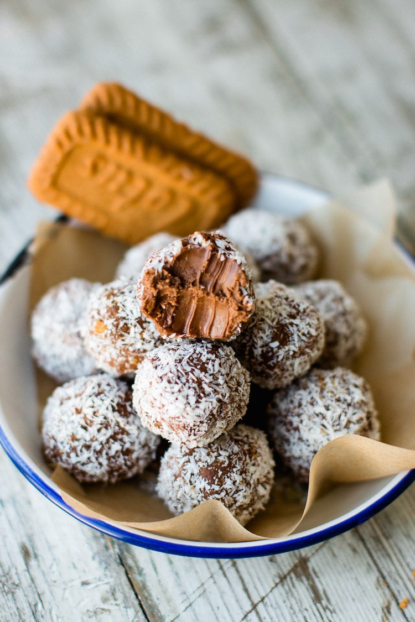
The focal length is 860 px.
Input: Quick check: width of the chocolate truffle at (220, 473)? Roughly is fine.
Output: From the image, the width of the chocolate truffle at (220, 473) is estimated at 3 cm.
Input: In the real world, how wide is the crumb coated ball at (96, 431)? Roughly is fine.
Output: The physical width of the crumb coated ball at (96, 431) comes out to 3 cm.
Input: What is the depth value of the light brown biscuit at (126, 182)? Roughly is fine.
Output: The range from the camera to the light brown biscuit at (126, 182) is 27 cm.
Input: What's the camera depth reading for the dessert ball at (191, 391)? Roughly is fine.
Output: The range from the camera to the dessert ball at (191, 391) is 20 cm.
